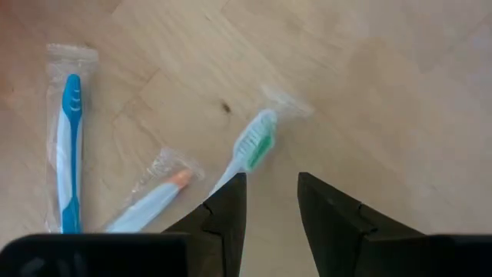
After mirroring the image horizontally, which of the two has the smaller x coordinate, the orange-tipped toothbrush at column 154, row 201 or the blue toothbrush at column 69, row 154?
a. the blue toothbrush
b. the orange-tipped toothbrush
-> b
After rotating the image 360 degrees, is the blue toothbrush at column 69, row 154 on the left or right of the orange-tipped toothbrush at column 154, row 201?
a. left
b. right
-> a
